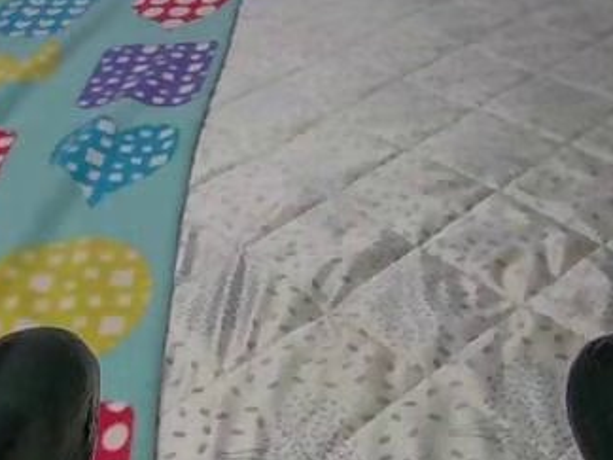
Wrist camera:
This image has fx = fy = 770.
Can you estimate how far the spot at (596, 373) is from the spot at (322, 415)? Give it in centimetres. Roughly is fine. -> It's about 40 cm.
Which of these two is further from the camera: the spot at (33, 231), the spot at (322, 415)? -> The spot at (33, 231).
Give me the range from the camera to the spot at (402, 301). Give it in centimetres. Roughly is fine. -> Roughly 55 cm from the viewpoint.
